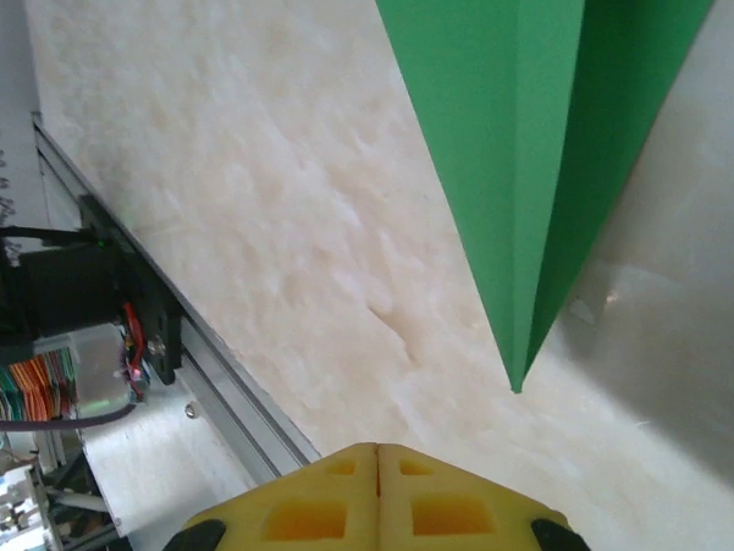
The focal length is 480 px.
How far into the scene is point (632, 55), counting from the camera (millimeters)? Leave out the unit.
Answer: 85
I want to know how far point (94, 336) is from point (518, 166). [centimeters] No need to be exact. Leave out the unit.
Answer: 57
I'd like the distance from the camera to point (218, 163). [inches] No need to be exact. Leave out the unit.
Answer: 9
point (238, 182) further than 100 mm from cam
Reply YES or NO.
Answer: YES
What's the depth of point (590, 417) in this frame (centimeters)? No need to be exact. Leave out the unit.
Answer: 11
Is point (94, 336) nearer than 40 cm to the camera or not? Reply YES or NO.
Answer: NO
